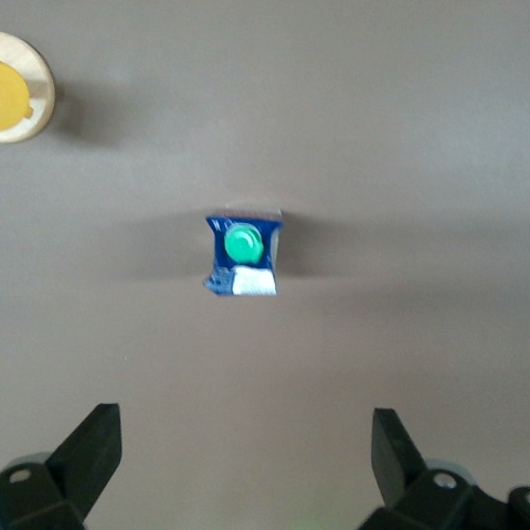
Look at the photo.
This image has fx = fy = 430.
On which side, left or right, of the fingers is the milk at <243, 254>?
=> left
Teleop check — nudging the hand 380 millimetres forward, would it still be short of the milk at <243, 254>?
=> no
